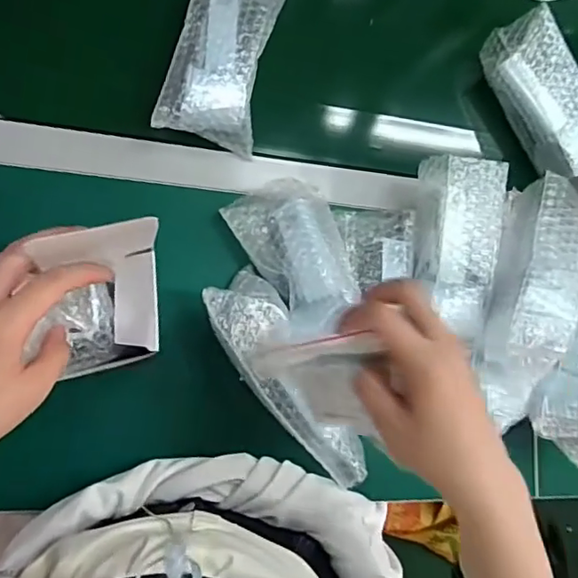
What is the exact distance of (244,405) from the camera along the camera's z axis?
522 millimetres

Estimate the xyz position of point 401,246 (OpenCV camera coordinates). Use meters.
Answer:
(0.112, -0.043, 0.552)

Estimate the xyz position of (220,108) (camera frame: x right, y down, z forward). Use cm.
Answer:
(-6.3, -16.7, 50.6)

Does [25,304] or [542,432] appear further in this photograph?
[542,432]

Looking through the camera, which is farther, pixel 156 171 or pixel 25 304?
pixel 156 171

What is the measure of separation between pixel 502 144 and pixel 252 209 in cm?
35.2

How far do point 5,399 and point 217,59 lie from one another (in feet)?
1.176

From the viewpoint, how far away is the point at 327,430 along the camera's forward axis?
19.11 inches

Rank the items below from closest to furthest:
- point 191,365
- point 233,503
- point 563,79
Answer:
point 233,503
point 191,365
point 563,79

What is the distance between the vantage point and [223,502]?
1.564 feet

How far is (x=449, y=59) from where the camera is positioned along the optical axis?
0.942 metres

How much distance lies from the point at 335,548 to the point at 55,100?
79.0cm

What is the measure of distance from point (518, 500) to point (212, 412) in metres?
0.290

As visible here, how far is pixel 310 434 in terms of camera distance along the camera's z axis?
0.489 meters

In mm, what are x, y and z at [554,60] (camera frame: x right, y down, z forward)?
(297, -255, 605)

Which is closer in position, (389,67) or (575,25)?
(575,25)

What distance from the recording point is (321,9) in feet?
2.738

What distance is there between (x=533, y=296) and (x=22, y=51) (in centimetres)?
77.4

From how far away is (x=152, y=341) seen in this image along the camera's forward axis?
0.367 m

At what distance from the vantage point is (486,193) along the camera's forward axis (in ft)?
1.727

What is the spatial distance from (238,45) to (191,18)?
5.3 centimetres

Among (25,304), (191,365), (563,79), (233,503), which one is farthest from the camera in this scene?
(563,79)

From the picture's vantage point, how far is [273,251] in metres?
0.514
